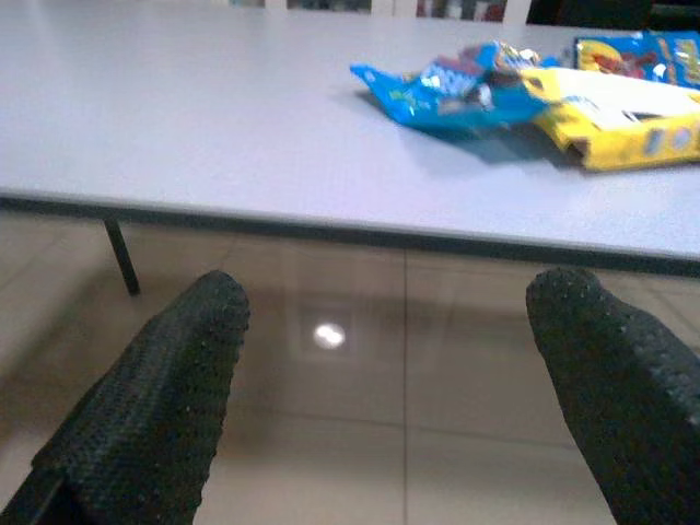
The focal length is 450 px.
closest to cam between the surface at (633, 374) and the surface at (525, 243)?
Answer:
the surface at (633, 374)
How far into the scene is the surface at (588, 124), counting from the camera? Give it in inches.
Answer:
12.8 inches
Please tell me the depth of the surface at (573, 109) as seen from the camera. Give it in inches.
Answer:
13.3 inches
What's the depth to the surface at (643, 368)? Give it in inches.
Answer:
2.6 inches
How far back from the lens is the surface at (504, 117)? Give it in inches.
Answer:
12.9 inches
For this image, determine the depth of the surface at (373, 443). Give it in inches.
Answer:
35.0 inches
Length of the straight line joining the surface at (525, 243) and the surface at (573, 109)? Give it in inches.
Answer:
5.5 inches
